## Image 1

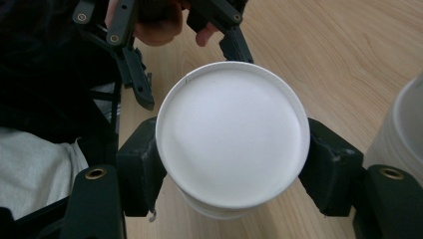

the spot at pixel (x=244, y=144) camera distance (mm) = 77
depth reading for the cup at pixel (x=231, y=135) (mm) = 78
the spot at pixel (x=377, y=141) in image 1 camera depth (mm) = 125
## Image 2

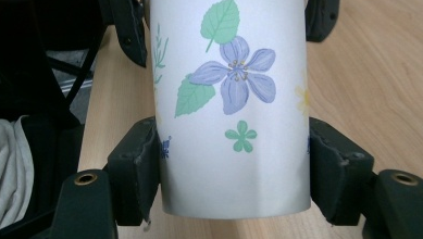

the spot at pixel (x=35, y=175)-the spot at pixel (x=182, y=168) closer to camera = spot at pixel (x=182, y=168)
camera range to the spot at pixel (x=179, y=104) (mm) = 76
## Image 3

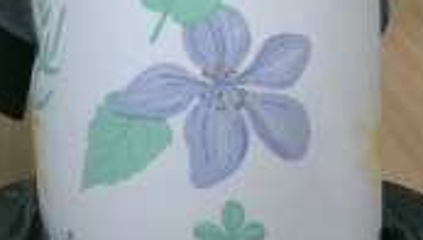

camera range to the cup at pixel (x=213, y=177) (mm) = 68
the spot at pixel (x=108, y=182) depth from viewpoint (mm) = 70
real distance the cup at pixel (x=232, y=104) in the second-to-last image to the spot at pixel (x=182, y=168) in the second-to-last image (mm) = 26
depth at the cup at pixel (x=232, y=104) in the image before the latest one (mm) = 71
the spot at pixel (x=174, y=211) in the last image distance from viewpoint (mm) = 68
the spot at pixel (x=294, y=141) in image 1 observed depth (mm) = 77
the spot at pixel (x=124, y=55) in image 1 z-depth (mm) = 142
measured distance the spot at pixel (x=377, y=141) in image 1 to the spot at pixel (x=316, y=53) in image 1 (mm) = 180
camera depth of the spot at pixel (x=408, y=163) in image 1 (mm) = 97
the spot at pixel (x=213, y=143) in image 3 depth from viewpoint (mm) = 67
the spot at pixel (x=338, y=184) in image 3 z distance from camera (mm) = 72
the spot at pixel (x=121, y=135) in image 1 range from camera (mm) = 315
